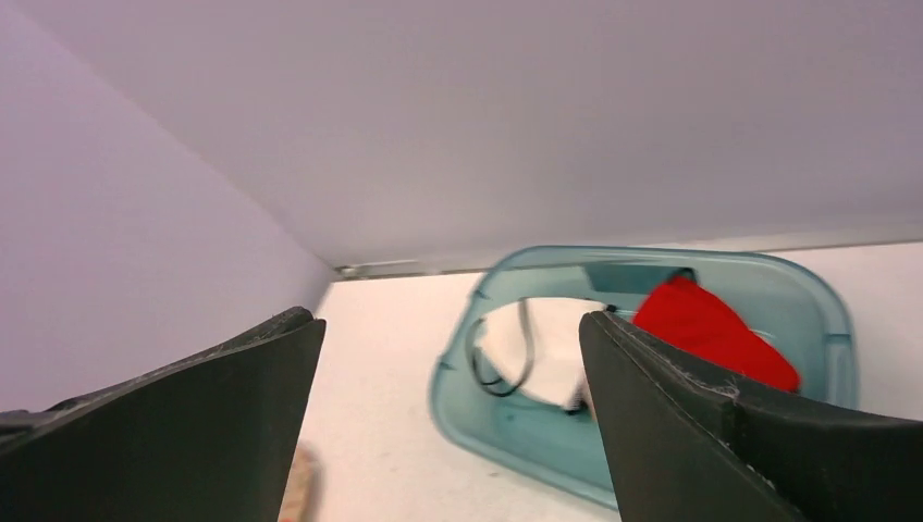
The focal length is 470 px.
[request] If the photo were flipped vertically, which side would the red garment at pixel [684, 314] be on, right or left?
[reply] right
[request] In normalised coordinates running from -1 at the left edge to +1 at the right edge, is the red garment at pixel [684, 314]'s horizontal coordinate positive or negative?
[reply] positive
